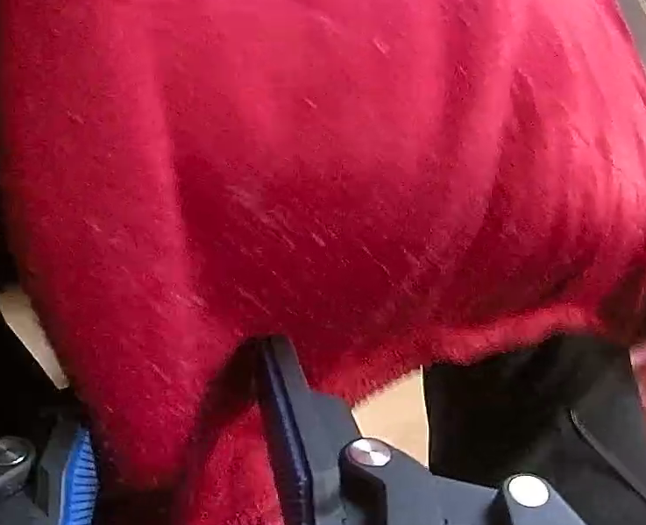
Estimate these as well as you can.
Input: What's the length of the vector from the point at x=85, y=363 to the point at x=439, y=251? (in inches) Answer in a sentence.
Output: It's about 3.5 in.
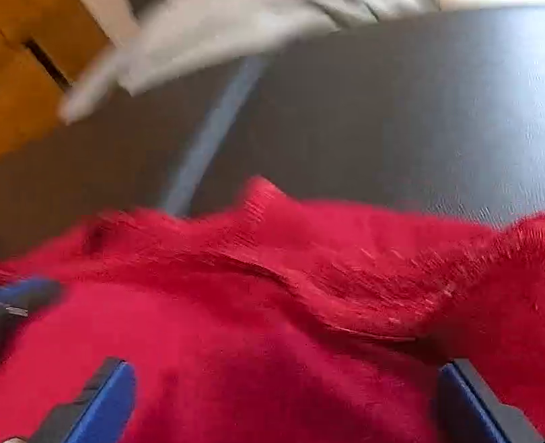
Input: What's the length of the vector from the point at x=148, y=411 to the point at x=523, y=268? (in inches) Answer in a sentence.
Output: It's about 6.2 in.
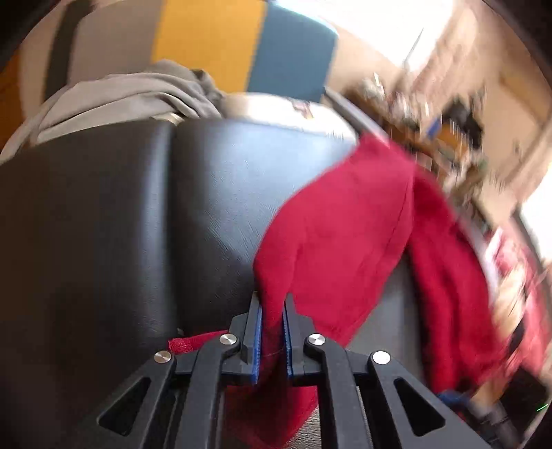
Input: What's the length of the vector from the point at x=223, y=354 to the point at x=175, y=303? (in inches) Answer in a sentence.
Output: It's about 3.5 in.
